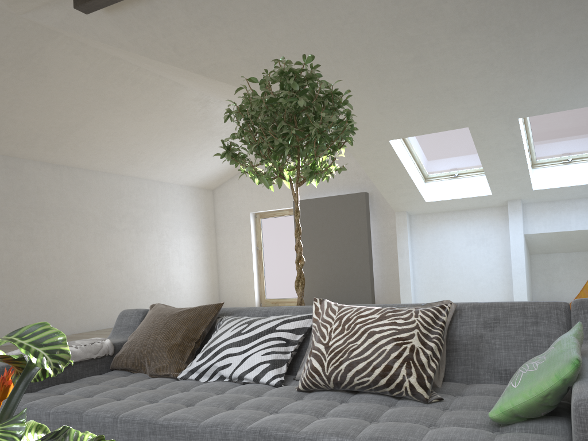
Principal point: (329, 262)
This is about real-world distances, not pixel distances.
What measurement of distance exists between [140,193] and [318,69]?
549 centimetres

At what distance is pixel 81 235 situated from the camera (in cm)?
859

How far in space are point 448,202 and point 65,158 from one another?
6.22 meters

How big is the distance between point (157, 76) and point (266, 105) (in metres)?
5.39

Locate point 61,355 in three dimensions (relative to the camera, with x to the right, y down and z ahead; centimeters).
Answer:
(-39, 13, 73)

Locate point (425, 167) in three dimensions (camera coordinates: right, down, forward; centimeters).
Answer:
(152, -151, 810)

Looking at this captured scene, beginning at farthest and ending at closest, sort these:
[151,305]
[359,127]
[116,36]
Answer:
[359,127] > [116,36] > [151,305]

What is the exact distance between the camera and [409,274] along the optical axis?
874 cm

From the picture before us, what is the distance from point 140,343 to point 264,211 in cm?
893

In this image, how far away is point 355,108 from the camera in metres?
6.23

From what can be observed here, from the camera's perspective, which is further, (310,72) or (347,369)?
(310,72)

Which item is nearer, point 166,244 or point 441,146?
point 441,146

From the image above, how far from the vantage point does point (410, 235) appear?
349 inches

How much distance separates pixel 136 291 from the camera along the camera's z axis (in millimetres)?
9573

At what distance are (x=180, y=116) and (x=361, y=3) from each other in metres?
4.54

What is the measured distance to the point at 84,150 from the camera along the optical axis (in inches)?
322

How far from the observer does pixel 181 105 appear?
8077 mm

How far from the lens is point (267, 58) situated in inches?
220

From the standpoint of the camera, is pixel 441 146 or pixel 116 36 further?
pixel 441 146

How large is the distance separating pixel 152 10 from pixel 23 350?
209 inches

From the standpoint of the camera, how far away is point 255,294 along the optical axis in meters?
11.4

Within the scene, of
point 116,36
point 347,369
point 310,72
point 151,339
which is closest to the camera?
point 347,369

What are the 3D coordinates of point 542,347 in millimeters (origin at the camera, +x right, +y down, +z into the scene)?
(772, 306, 1847)
